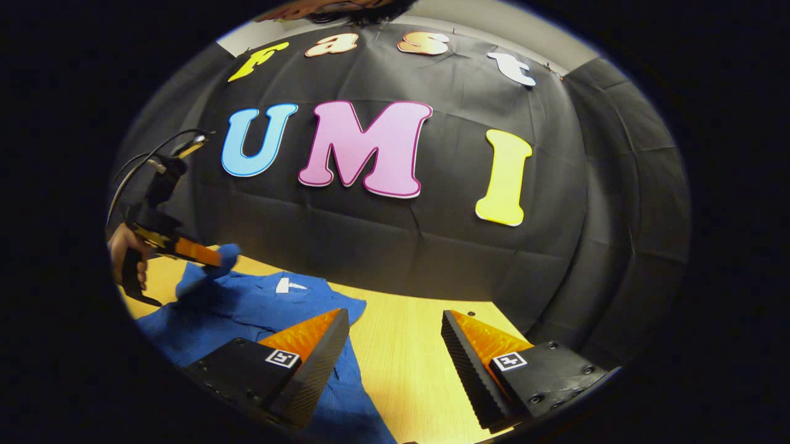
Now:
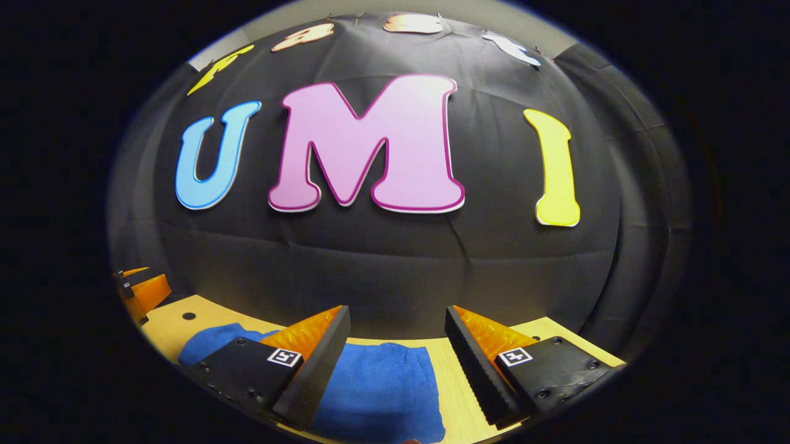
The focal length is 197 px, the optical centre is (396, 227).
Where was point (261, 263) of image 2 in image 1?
[284, 218]
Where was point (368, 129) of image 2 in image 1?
[367, 140]
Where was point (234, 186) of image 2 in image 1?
[273, 164]
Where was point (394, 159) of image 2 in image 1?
[380, 161]
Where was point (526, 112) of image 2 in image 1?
[489, 132]
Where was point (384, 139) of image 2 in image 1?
[376, 148]
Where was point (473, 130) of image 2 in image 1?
[437, 145]
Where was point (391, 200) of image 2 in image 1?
[374, 186]
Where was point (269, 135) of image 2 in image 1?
[302, 131]
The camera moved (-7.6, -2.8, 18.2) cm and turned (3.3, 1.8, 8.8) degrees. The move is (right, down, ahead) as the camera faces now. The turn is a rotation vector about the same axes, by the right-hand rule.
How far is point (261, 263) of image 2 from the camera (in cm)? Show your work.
In image 1: (284, 218)
Lens distortion: too large to triangulate
Depth by eye ≈ 31.2 cm
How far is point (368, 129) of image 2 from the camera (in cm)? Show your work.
In image 1: (367, 140)
Lens distortion: too large to triangulate
Depth by eye ≈ 27.5 cm
